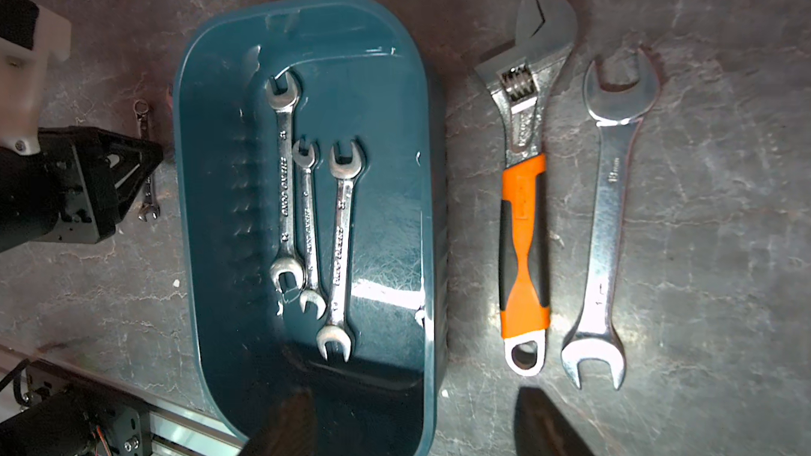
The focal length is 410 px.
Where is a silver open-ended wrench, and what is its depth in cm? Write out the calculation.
Pixel: (333, 335)
Edge pixels: (334, 345), (345, 163)
Span in pixels = sqrt((345 - 334)^2 + (345 - 163)^2) = 182 px
Physical span ≈ 12.3 cm
Depth = focal length * physical span / span in pixels = 410 * 12.3 / 182 = 27.7 cm
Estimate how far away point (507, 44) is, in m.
0.232
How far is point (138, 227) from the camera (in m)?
0.381
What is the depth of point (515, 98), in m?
0.223
